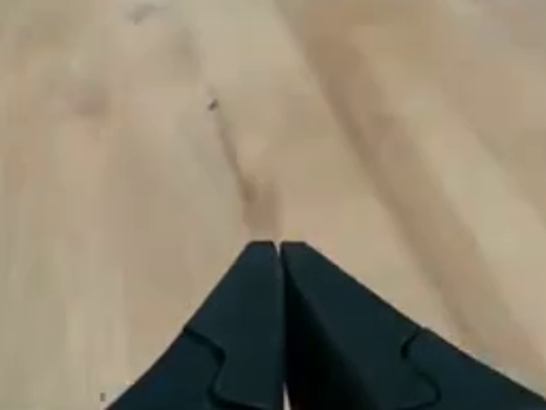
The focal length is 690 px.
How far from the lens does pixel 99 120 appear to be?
0.301m

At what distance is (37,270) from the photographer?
0.790 feet

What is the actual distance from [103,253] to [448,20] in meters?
0.201

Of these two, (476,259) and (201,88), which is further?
(201,88)

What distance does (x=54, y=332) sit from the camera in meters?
0.222

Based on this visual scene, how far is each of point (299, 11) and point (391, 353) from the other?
1.002 feet

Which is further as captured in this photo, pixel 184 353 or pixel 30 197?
pixel 30 197

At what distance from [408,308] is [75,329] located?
10.5cm

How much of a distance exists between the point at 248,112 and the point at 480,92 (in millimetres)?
97

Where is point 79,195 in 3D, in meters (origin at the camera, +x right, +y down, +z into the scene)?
(-0.076, -0.004, 0.267)

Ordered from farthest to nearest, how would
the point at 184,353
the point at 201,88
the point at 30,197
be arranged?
the point at 201,88 → the point at 30,197 → the point at 184,353

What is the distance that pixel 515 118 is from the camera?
0.278 meters

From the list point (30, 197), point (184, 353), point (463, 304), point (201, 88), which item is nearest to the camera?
point (184, 353)

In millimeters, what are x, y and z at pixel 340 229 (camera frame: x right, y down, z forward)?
(22, 8, 243)

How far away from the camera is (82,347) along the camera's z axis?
21.7 centimetres

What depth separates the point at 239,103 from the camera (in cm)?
30.1

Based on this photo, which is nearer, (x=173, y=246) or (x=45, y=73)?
(x=173, y=246)

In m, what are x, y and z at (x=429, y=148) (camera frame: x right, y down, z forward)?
(0.059, -0.022, 0.270)

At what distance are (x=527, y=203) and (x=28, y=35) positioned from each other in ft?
0.873

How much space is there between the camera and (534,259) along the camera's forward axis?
8.98 inches

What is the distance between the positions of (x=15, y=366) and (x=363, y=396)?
0.572 feet

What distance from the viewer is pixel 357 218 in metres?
0.246

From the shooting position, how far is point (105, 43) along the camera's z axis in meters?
0.349
